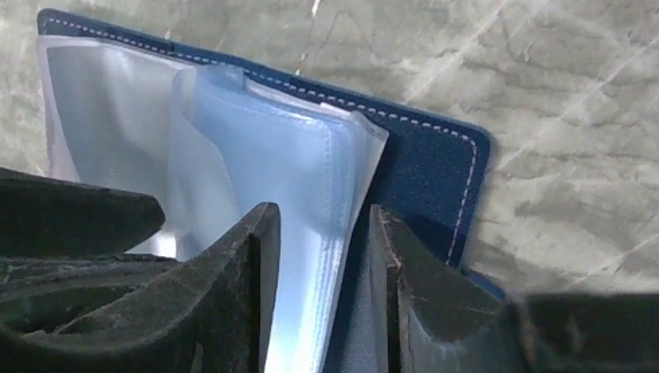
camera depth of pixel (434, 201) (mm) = 158
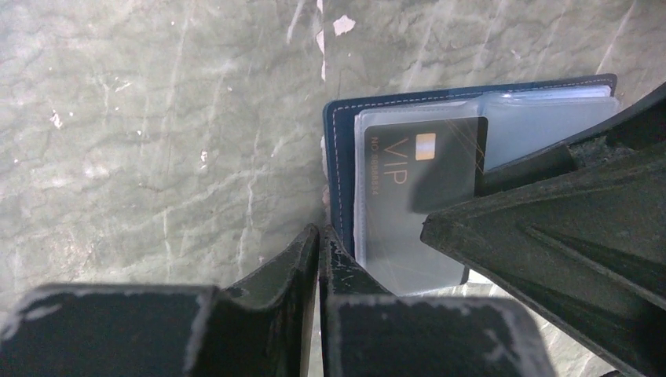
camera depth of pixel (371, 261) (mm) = 155
